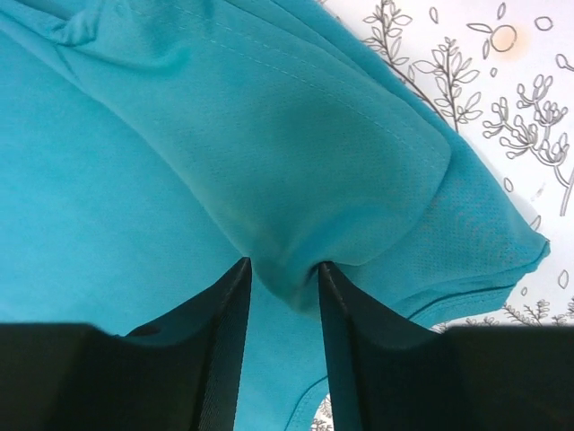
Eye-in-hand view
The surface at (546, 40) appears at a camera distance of 131 mm.
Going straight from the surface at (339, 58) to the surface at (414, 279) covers 100 mm.
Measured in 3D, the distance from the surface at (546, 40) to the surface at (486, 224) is 72 mm.
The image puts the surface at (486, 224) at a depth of 143 mm.
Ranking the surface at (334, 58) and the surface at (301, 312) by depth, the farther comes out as the surface at (301, 312).
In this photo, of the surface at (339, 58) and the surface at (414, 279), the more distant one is the surface at (414, 279).
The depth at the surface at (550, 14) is 128 mm.
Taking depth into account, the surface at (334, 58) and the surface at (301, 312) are 116 mm apart.
